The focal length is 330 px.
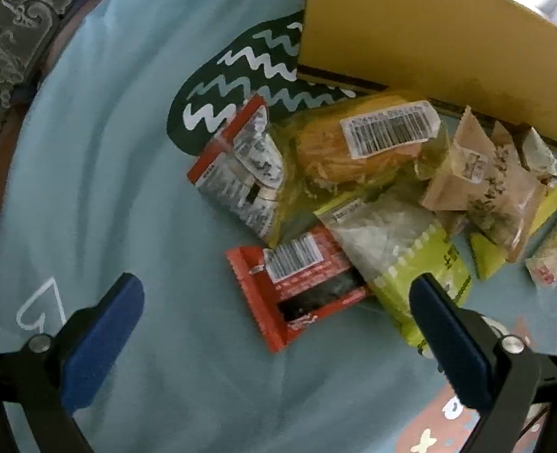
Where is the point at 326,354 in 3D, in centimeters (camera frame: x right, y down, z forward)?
(2.9, 7.8, 18.7)

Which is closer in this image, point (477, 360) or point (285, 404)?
point (477, 360)

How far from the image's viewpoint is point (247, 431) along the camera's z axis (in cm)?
17.4

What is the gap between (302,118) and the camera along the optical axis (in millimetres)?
183

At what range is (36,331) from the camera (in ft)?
0.55

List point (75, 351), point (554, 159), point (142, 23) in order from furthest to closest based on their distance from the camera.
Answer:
point (142, 23) → point (554, 159) → point (75, 351)

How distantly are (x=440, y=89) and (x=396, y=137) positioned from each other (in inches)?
3.06

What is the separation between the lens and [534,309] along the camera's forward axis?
19.3 cm

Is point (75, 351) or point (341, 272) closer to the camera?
point (75, 351)

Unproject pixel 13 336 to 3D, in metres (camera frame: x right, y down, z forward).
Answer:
(-0.182, 0.085, 0.163)

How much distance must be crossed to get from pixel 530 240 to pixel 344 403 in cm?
18.5

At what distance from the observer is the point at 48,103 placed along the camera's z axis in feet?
0.60

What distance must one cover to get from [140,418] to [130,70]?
25.0 centimetres

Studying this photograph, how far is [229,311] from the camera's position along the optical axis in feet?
0.63

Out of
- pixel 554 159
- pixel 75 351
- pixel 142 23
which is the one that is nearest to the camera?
pixel 75 351

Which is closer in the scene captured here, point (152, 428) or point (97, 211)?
point (152, 428)

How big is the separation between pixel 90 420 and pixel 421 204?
25.9 cm

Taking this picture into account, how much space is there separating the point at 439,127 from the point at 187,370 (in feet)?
0.66

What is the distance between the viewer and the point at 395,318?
0.558ft

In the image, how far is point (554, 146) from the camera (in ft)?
0.69

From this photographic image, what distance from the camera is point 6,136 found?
6.61 inches

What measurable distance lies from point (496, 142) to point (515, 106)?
1.32 inches

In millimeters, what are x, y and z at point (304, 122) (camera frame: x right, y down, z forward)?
(15, -59, 179)
